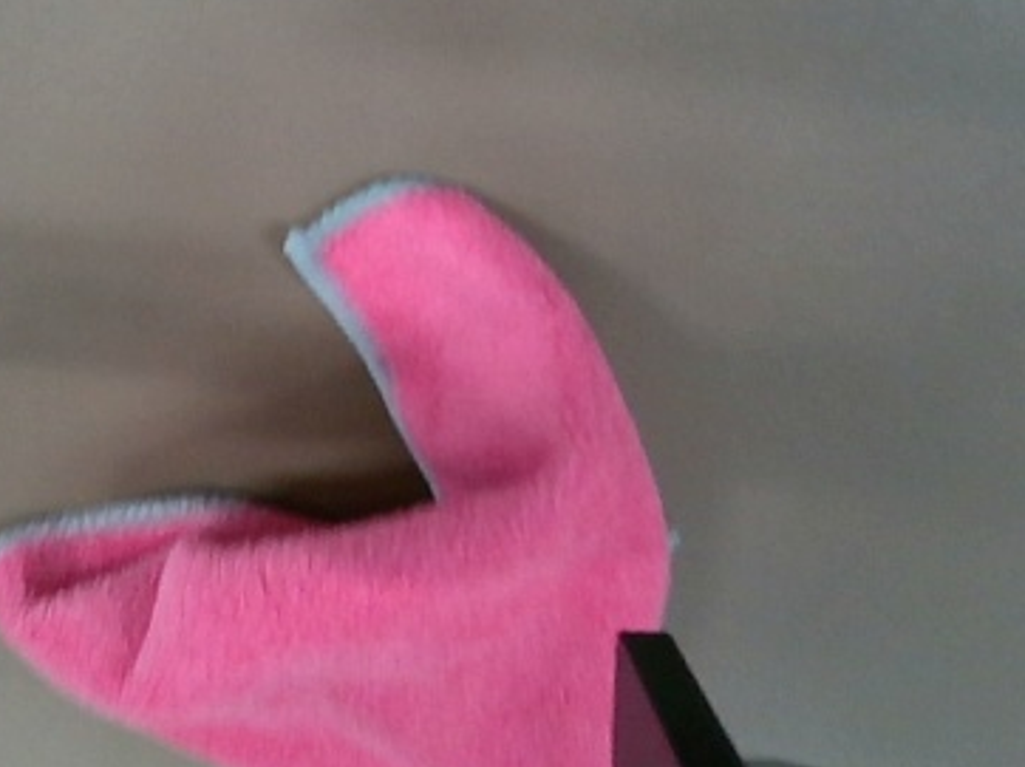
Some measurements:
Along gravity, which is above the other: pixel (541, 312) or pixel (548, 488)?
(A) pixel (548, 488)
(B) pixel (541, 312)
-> (A) pixel (548, 488)
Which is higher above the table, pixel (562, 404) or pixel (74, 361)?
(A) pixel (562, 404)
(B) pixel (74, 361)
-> (A) pixel (562, 404)
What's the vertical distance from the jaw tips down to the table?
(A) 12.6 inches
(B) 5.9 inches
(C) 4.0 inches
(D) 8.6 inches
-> (C) 4.0 inches
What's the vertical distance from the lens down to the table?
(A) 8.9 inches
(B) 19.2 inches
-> (A) 8.9 inches
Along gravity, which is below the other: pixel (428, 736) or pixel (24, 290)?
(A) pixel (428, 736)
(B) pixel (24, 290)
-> (B) pixel (24, 290)
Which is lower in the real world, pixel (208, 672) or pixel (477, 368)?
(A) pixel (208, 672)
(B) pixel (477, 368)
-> (B) pixel (477, 368)
